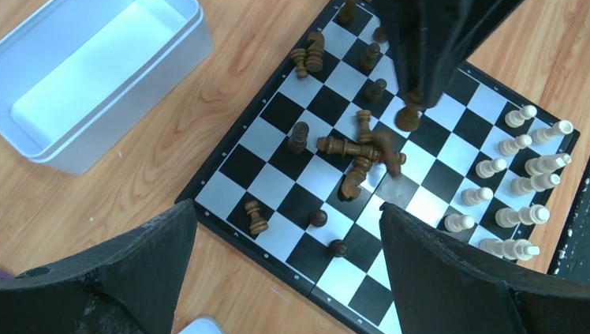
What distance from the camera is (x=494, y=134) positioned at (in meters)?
0.332

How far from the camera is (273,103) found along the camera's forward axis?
324mm

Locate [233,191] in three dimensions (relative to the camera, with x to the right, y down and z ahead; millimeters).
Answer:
(-55, 22, 304)

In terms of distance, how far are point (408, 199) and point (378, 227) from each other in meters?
0.039

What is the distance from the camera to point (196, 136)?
32.9cm

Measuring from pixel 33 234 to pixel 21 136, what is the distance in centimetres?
8.8

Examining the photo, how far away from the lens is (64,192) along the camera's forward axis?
0.309 metres

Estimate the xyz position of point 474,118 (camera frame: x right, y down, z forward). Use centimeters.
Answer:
(17.5, -4.7, 33.4)

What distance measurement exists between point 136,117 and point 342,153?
196 mm

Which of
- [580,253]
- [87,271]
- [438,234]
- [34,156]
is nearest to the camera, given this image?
[87,271]

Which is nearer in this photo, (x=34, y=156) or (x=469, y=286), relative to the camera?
(x=469, y=286)

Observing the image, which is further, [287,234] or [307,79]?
[307,79]

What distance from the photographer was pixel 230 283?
11.90 inches

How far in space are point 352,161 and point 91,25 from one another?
0.287 meters

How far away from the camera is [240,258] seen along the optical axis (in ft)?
1.008

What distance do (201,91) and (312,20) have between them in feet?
0.460

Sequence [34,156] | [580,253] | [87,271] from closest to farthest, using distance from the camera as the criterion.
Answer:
[87,271]
[34,156]
[580,253]

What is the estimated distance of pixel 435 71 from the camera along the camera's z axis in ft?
0.585

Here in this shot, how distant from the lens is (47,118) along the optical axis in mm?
321

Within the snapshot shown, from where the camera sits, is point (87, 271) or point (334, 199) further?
point (334, 199)

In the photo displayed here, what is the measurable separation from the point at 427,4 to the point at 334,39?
20.7 centimetres

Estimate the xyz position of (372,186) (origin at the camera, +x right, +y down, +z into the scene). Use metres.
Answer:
(0.071, 0.018, 0.313)

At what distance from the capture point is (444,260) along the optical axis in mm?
90
